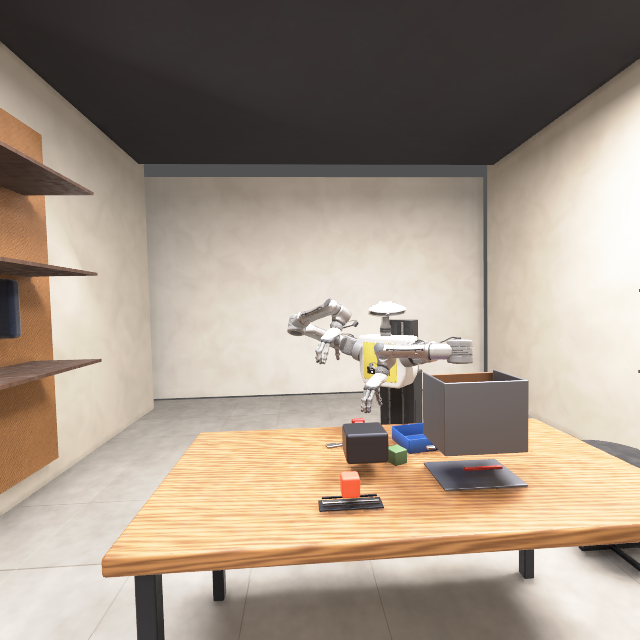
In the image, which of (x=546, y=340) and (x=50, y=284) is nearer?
(x=50, y=284)

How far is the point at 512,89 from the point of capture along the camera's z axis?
295.2 centimetres

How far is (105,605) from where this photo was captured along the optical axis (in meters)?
1.531

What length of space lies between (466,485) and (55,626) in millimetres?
1768

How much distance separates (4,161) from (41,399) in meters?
1.578

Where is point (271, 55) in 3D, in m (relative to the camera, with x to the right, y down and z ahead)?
(-0.350, -1.909, 2.491)

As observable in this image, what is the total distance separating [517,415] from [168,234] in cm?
505.5

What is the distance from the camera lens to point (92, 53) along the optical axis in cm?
243.4

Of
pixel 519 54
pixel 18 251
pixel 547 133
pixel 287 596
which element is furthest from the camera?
pixel 547 133

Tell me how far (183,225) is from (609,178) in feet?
15.974

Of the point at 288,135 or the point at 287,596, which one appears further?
the point at 288,135

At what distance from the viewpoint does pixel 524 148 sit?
3.938 m

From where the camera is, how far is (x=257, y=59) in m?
2.529

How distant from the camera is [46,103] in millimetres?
2723

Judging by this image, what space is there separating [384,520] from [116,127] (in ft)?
13.558

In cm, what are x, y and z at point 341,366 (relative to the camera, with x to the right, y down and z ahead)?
(32.4, 70.1, 520.6)

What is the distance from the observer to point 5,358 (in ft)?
7.118

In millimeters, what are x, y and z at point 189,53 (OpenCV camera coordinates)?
(-928, -1895, 2455)

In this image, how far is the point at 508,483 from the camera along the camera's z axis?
1.054 m

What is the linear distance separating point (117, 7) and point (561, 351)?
4.460 meters

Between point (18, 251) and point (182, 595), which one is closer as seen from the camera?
point (182, 595)

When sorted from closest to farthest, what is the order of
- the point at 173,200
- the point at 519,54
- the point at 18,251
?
the point at 18,251 → the point at 519,54 → the point at 173,200

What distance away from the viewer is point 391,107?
3182 millimetres
